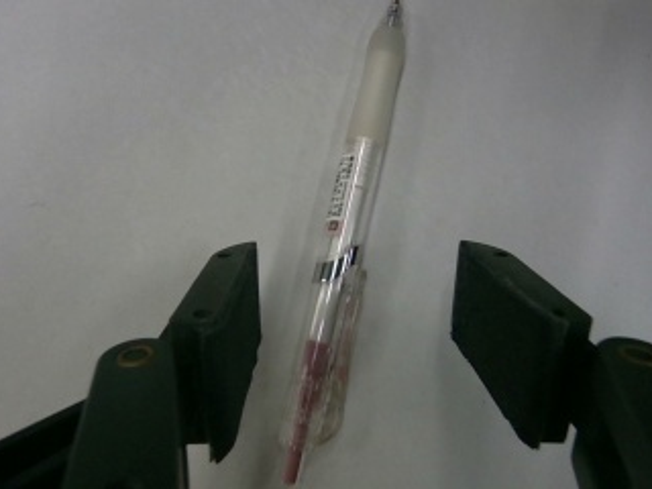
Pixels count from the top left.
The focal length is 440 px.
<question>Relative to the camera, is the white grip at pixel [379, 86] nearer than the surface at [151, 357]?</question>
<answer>Nope.</answer>
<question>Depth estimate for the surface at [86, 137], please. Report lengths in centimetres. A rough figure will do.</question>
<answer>13 cm.</answer>
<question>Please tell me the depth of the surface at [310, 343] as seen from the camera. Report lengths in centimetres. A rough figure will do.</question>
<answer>12 cm.</answer>
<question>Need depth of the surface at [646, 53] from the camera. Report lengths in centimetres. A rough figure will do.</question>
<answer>16 cm.</answer>
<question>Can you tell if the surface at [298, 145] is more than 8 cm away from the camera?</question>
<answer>Yep.</answer>
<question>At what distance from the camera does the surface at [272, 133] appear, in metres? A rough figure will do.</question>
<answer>0.14 m.</answer>
